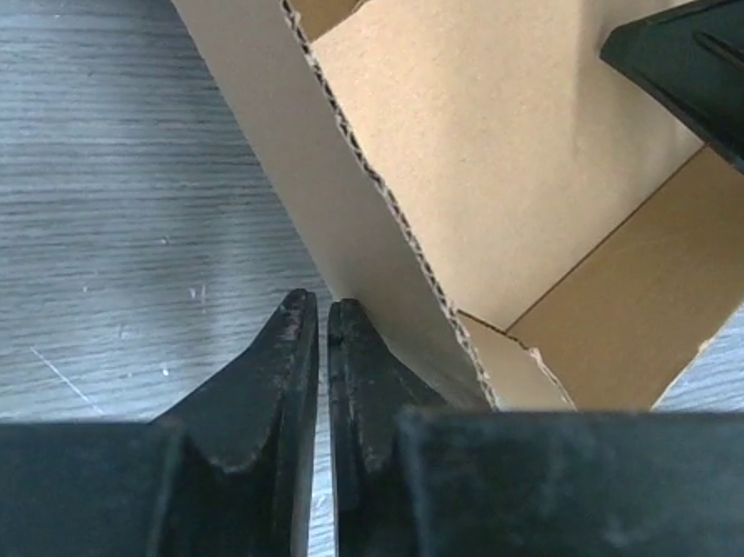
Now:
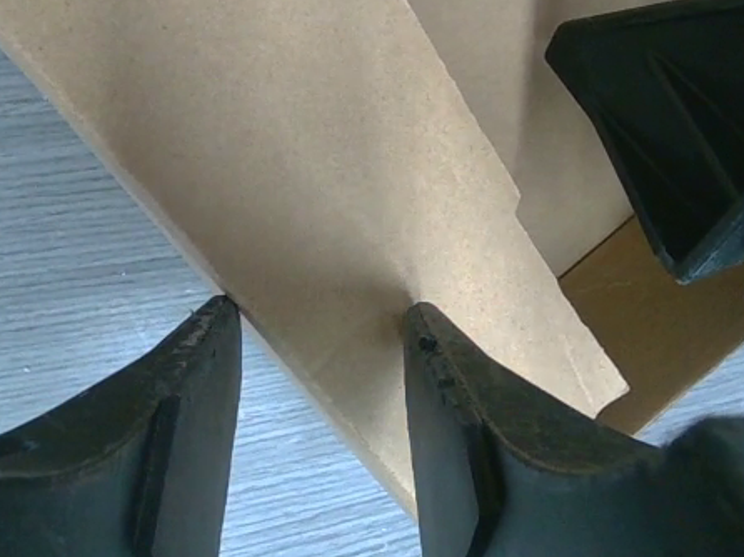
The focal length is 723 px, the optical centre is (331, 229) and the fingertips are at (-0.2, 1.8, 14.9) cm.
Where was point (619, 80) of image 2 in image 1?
[672, 58]
